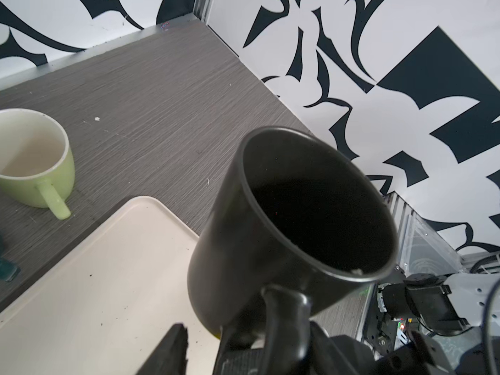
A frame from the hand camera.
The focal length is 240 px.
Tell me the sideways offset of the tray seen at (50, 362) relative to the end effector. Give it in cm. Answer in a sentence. The side offset from the fingertips to the tray seen at (50, 362) works out to 21.7cm left.
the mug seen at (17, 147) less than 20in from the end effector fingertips Yes
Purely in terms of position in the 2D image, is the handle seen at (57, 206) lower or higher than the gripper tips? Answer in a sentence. In the 2D image, the handle seen at (57, 206) appears higher than the gripper tips.
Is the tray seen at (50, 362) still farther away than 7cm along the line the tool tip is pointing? Yes
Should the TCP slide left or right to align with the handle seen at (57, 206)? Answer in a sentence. Relative to my fingers, the handle seen at (57, 206) is on my left.
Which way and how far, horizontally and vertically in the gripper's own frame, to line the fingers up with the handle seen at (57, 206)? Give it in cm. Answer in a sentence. The alignment correction needed for the handle seen at (57, 206) in the gripper's frame is 19.8cm left and 3.2cm down.
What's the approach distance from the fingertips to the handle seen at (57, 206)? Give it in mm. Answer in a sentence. The approach-axis offset between the TCP and the handle seen at (57, 206) is 169mm.
